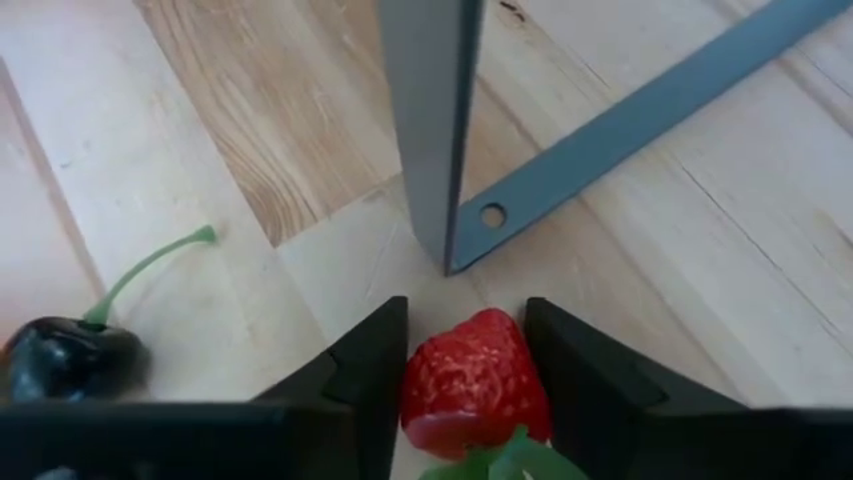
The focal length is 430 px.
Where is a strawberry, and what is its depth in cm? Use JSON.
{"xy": [475, 398], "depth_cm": 8.3}
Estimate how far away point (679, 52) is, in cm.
12.6
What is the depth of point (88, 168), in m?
0.121
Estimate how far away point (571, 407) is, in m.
0.079
